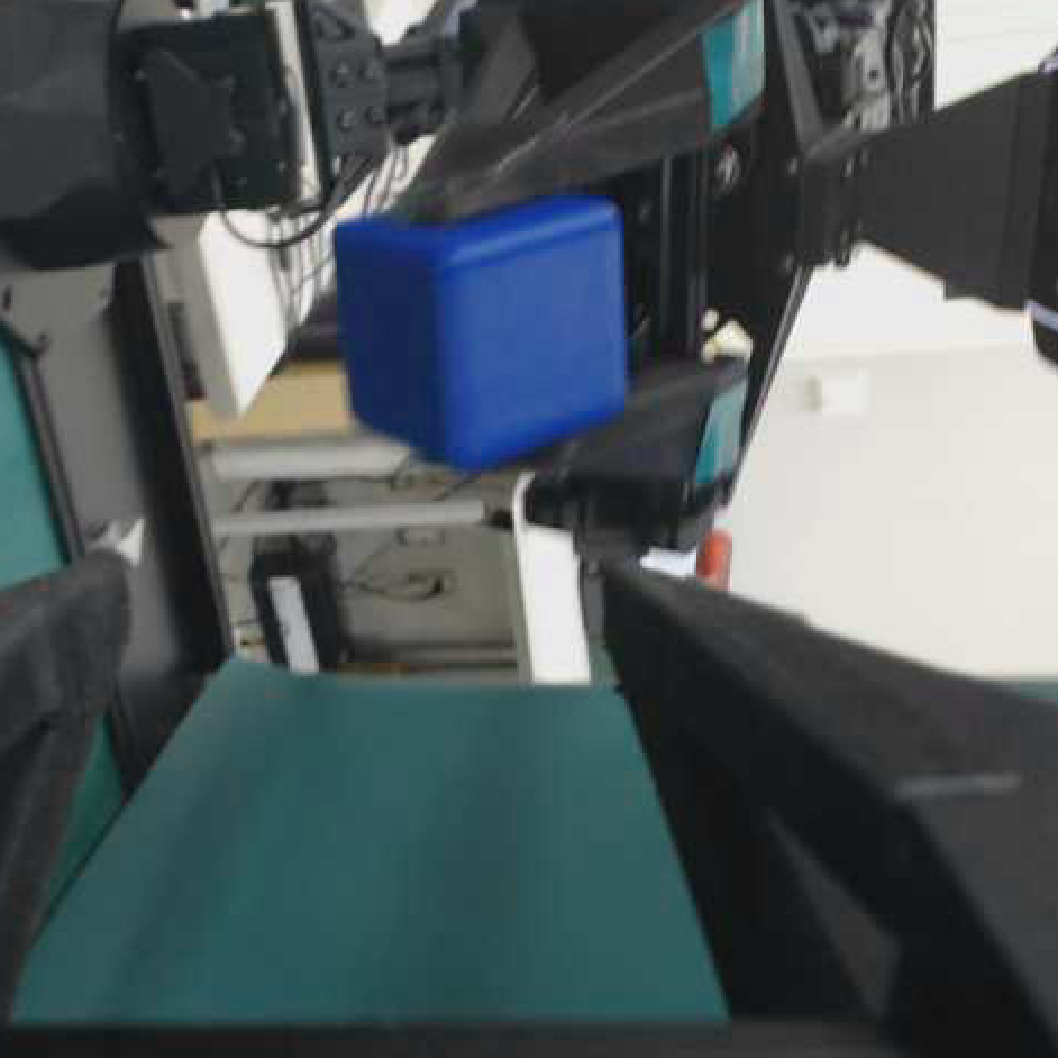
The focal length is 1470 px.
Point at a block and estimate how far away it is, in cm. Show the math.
Location: (481, 322)
Edges: (340, 352), (624, 323)
Span in pixels = sqrt((624 - 340)**2 + (352 - 323)**2) = 285 px
Actual span ~ 5.4 cm
Distance from the camera = focal length * actual span / span in pixels = 1470 * 5.4 / 285 = 27.9 cm
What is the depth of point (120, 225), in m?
0.648
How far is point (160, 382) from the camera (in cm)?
82.0
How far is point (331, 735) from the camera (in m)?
0.833
